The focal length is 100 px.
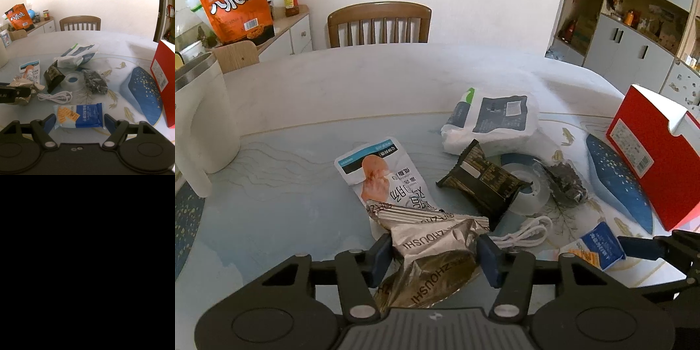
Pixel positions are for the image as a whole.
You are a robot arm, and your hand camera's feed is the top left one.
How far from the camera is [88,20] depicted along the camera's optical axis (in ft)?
2.849

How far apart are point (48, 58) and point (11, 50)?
317 millimetres

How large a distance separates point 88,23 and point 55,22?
387 millimetres

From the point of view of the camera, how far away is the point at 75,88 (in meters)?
0.212

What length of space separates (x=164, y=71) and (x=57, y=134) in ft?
0.877

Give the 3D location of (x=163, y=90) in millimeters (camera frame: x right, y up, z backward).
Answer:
(182, -4, -190)

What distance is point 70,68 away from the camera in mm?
256

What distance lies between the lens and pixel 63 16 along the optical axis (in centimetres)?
90.4

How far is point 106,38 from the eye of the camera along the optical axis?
0.423 meters

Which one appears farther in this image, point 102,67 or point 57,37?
point 57,37

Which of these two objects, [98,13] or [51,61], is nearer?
[51,61]

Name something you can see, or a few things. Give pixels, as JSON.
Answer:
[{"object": "coiled white cable", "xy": [57, 97]}, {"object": "open red cardboard box", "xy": [170, 86]}]

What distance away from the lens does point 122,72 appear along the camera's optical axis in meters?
0.253

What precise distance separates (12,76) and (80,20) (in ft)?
3.015

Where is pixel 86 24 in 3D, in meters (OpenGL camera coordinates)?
(0.005, 0.679, -0.939)

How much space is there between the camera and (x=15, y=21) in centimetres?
46.1

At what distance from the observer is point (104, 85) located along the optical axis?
0.189 meters

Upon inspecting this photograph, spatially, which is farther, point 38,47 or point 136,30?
point 136,30
